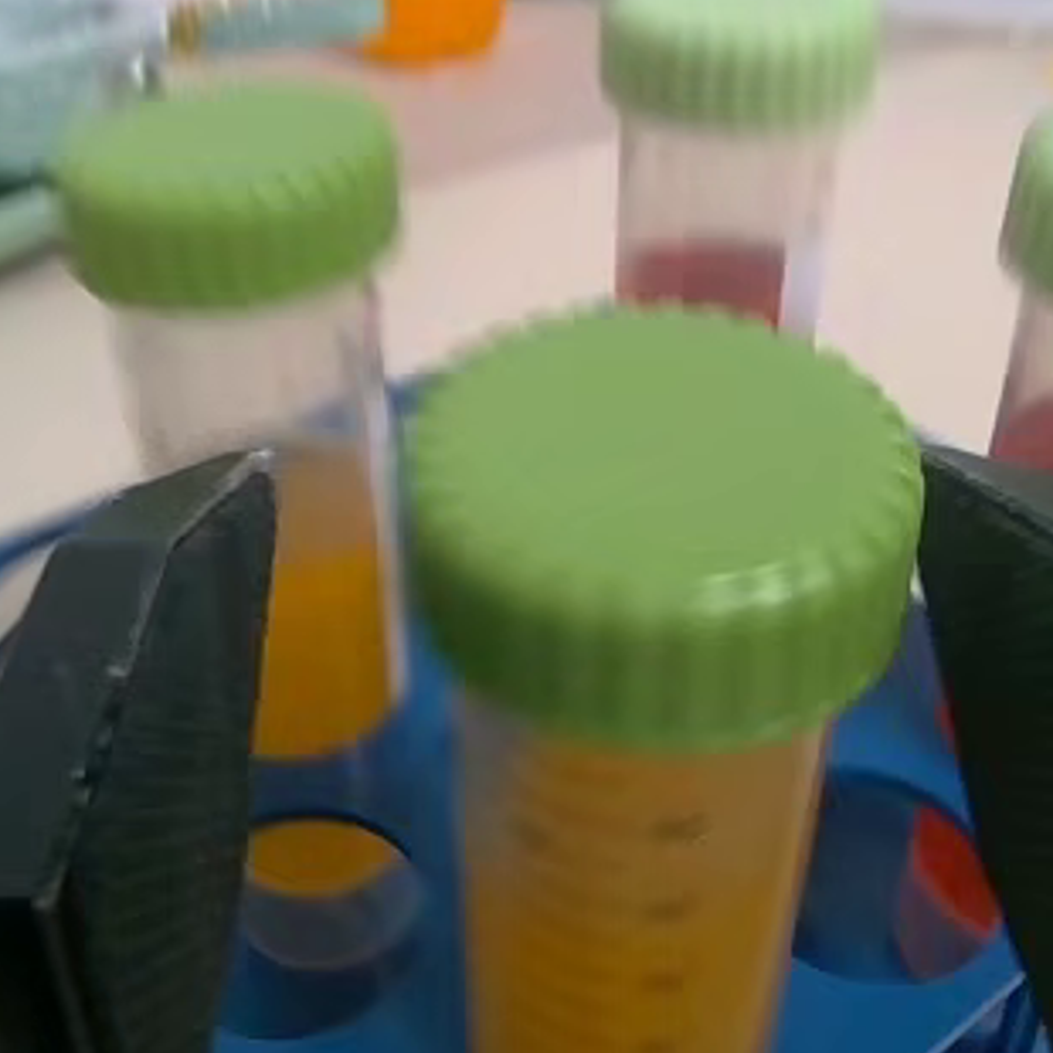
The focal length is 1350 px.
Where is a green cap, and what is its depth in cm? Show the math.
Position in the image: (664, 501)
Opposite edges: (412, 529), (915, 529)
Size in the image = 915 - 412 = 503 px
Physical size ≈ 2.9 cm
Depth = focal length · physical size / size in the image = 1350 · 2.9 / 503 = 7.8 cm
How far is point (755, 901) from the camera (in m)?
0.10
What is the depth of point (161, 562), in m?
0.08
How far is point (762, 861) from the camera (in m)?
0.09
